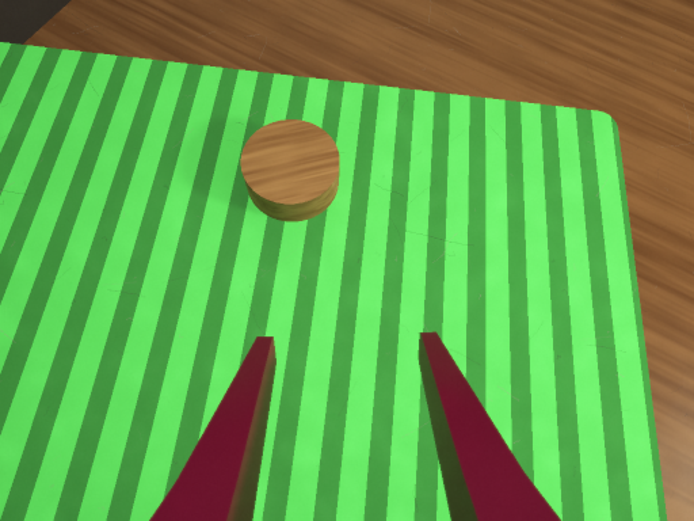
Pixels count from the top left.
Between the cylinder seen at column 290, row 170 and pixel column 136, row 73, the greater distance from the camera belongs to pixel column 136, row 73.
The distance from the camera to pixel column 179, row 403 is 9.0 in.
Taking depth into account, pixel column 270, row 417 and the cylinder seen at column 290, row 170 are 5.0 in apart.
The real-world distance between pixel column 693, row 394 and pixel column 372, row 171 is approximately 8.1 in.
